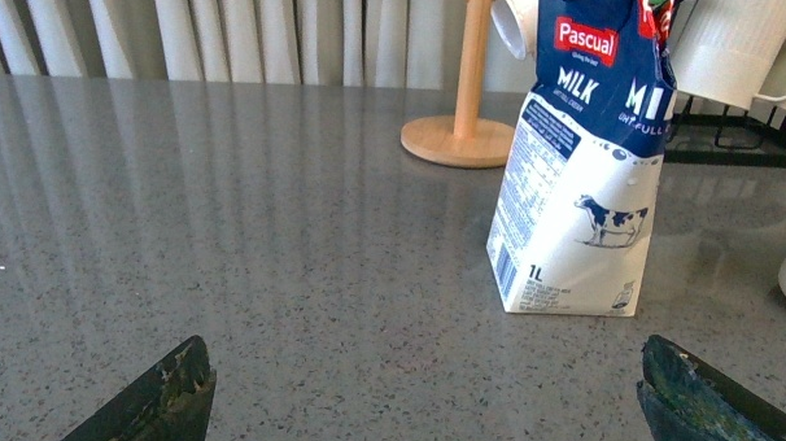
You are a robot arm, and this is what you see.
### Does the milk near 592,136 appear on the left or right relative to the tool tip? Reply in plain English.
Looks like right.

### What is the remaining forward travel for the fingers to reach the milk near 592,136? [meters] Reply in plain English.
Approximately 0.151 metres.

